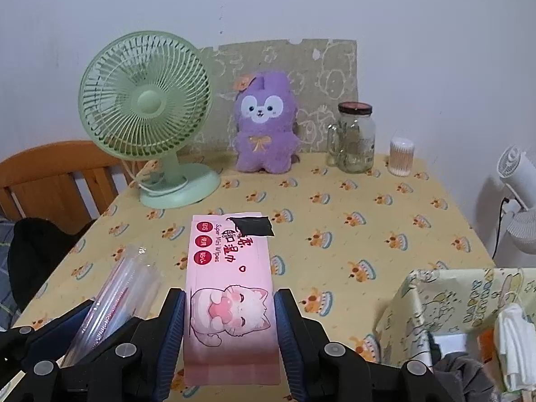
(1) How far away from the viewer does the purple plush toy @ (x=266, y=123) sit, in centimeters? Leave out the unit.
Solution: 53.4
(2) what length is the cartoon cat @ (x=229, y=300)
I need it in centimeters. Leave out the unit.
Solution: 3.3
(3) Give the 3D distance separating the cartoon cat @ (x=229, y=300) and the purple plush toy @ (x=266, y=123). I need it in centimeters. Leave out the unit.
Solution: 48.6
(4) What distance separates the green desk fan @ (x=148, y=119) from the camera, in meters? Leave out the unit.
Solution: 0.386
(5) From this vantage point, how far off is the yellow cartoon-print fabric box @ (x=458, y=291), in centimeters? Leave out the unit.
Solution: 17.4
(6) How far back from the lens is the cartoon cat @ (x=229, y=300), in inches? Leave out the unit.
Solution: 4.7
